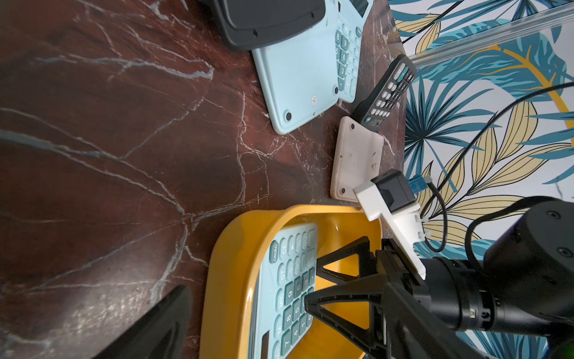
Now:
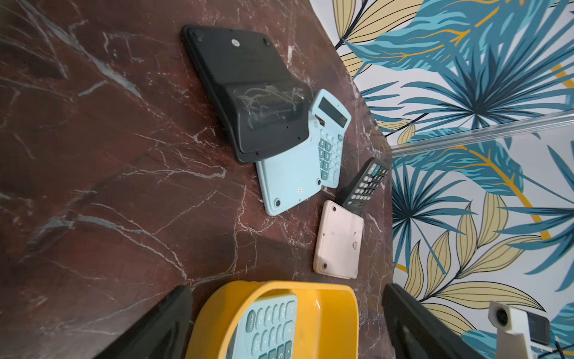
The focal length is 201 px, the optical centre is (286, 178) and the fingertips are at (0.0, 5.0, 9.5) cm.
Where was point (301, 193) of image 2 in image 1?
[315, 105]
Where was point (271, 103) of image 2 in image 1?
out of view
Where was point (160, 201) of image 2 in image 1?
[120, 109]
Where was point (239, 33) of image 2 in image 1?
out of view
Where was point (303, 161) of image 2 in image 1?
[317, 58]
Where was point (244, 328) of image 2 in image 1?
[268, 259]
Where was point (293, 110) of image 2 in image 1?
out of view
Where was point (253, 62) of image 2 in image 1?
out of view
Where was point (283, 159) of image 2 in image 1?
[292, 54]
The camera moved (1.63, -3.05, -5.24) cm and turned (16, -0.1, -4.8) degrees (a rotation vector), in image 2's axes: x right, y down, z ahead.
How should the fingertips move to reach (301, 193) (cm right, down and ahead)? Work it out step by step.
Same point in image 1: (315, 105)
Lens distortion: small, but non-square pixels can throw off triangulation
Depth by eye ~ 30.3 cm
Right of the camera ~ 2.3 cm
Down from the camera ~ 2.0 cm
From the fingertips = (right, down, depth) - fingertips = (2.3, 2.0, 30.3) - (0.0, 5.0, 9.5) = (2.3, -3.0, 20.8) cm
Between the fingers? no
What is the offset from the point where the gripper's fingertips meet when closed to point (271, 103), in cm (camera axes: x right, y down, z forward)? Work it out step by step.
Same point in image 1: out of view, so can't triangulate
Depth by eye ~ 21.4 cm
Right of the camera ~ -1.6 cm
Down from the camera ~ -7.5 cm
From the fingertips = (right, down, depth) - fingertips = (-1.6, -7.5, 21.4) - (0.0, 5.0, 9.5) = (-1.6, -12.5, 11.9) cm
Between the fingers? no
